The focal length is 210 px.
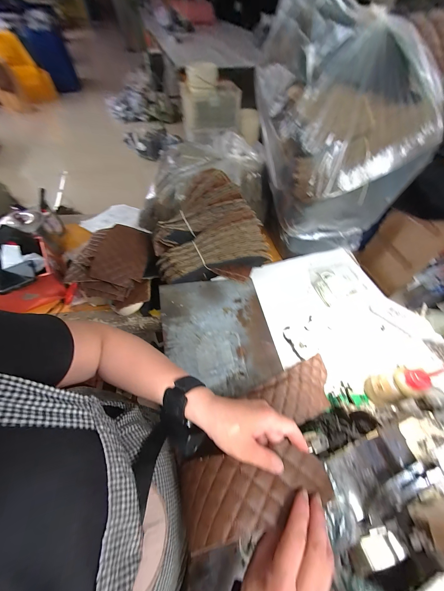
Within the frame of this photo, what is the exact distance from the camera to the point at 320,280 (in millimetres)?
572

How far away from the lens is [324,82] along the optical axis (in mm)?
402

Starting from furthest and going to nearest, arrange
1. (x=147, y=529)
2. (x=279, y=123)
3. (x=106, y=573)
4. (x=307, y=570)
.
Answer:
(x=279, y=123) → (x=147, y=529) → (x=307, y=570) → (x=106, y=573)

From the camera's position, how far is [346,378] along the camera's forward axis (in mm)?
452

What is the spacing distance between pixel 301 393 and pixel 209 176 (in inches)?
20.33

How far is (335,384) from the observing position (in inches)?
17.48

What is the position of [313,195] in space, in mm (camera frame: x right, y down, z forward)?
(200, -214, 467)

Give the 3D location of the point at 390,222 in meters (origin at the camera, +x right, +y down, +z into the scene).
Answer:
(1.111, -0.469, 1.380)

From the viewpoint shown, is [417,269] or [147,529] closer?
[147,529]

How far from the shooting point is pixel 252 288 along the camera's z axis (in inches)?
22.35

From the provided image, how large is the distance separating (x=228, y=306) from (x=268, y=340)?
0.132 metres

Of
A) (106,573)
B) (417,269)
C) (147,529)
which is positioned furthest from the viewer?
(417,269)

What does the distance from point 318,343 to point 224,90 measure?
2.666 meters

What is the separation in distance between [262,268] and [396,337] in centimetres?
38.1

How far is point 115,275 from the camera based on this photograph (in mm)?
545

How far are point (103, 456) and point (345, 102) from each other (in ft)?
2.117

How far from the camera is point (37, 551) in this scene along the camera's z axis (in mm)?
129

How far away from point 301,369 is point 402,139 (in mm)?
477

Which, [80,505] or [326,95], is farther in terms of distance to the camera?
[326,95]

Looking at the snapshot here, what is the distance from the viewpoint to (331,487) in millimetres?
245

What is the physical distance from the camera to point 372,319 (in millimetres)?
519

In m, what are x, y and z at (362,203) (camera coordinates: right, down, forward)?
(0.308, -0.198, 0.464)

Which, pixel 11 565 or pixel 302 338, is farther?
pixel 302 338
